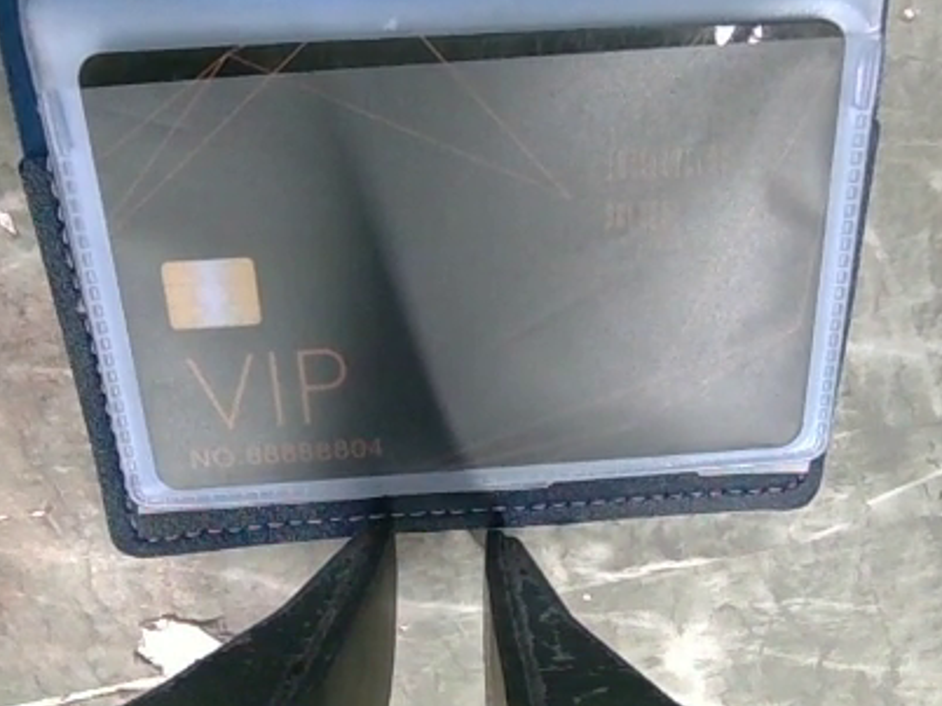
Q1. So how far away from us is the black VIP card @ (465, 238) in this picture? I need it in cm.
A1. 12.1 cm.

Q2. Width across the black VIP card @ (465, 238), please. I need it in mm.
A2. 53 mm.

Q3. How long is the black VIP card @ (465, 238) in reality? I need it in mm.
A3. 85 mm.

